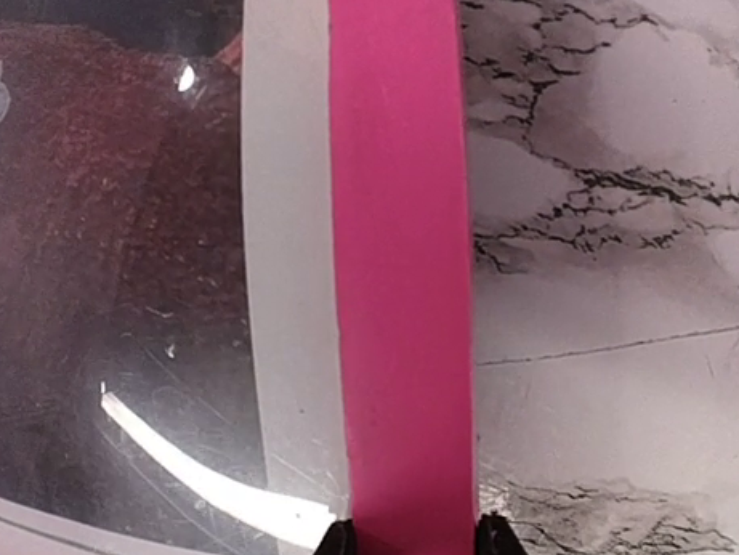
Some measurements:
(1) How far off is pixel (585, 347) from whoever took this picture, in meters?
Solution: 0.150m.
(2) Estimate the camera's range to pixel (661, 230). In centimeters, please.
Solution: 14.2cm.
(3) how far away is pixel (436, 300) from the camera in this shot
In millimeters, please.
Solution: 82mm.
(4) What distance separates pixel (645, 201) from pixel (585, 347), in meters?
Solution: 0.045m.
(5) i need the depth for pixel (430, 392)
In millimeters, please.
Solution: 83mm.
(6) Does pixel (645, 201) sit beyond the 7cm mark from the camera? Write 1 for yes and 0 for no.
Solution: 1
